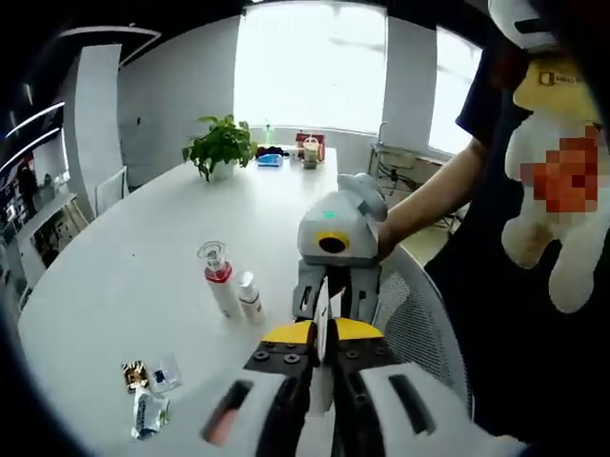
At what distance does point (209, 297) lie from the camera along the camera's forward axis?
14.98 inches

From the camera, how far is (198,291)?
388 mm

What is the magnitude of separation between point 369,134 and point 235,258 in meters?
2.195

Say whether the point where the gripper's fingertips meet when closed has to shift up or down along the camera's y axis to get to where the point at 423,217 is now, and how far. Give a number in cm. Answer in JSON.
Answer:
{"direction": "up", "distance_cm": 6.7}

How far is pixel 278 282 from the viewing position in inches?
17.23

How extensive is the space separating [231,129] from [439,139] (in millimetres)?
2440

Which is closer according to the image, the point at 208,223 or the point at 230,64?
the point at 208,223

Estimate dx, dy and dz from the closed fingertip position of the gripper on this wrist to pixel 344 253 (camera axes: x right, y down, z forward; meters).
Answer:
(0.036, -0.027, 0.058)

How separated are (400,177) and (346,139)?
2.536 ft

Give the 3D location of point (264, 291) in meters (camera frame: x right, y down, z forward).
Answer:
(-0.095, 0.137, 0.411)

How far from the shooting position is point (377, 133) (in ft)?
6.723

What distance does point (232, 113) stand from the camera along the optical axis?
2.113 metres

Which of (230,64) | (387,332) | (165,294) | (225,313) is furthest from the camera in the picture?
(230,64)

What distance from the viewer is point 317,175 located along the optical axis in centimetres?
108.1

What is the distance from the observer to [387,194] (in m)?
2.204

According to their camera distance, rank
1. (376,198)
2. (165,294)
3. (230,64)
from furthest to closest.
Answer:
1. (230,64)
2. (165,294)
3. (376,198)

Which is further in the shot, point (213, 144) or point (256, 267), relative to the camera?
point (213, 144)

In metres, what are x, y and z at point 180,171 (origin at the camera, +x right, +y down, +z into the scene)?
(-0.865, -0.382, 1.122)

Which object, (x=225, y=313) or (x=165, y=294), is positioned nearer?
(x=225, y=313)

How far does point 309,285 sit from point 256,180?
2.854 ft

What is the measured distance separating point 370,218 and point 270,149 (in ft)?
4.267

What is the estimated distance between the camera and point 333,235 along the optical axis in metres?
0.164

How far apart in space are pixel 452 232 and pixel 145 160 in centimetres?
467.0

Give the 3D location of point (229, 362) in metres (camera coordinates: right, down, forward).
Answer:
(-0.136, 0.230, 0.269)

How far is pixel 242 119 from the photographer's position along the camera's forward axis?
218.8 cm

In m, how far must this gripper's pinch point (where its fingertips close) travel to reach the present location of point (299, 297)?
0.076

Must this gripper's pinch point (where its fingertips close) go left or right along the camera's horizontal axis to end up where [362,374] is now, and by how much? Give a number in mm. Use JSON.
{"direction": "right", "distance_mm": 22}
